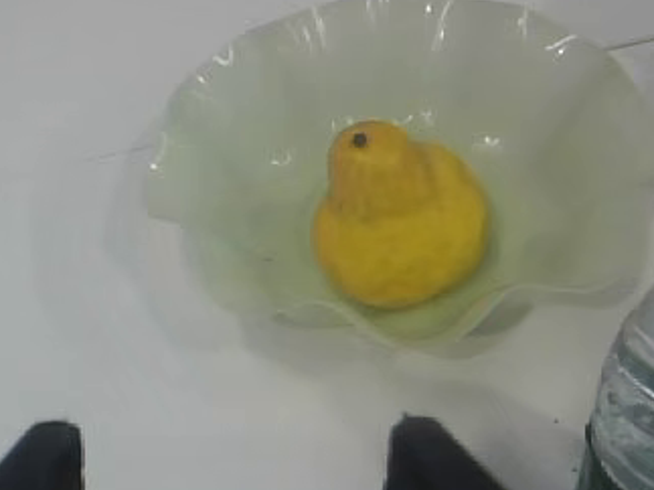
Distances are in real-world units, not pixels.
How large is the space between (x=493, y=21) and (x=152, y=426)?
0.836ft

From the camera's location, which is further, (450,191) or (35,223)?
(35,223)

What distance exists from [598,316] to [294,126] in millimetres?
171

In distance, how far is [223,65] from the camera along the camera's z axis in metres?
0.482

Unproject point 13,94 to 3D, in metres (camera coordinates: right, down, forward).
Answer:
(-0.181, -0.088, 0.561)

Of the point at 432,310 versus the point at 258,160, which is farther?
the point at 258,160

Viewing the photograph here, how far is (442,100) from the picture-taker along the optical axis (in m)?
0.512

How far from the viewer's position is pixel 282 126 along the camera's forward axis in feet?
1.638

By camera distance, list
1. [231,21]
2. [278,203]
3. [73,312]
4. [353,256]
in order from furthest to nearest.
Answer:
[231,21] → [278,203] → [73,312] → [353,256]

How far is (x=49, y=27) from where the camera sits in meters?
0.604

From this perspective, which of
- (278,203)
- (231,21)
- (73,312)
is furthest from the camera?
(231,21)

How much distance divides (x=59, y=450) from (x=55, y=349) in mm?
345

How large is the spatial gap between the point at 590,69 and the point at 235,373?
21.3 centimetres

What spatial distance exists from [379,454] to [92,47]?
1.052 feet

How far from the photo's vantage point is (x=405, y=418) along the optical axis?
1.334ft

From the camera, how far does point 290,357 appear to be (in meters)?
0.429

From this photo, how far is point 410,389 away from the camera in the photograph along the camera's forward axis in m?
0.416

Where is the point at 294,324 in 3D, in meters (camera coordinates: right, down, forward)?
(-0.014, 0.035, 0.440)

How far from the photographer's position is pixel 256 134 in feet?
1.614

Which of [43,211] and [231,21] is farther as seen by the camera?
[231,21]

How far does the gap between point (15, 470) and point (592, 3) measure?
54.3cm

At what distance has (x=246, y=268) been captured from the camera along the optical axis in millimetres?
438

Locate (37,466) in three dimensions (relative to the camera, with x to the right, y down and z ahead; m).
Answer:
(-0.030, 0.023, 0.101)
